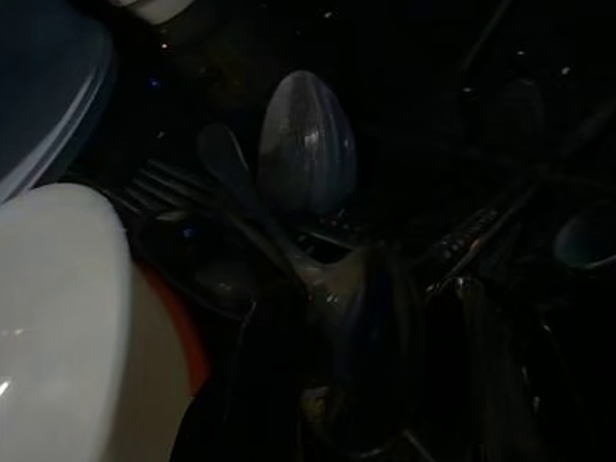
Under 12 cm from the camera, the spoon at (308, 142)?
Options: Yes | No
No

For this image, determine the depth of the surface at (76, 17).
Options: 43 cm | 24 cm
43 cm

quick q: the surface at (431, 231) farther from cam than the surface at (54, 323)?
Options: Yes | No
No

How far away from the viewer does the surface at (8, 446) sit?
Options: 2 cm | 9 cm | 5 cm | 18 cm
18 cm

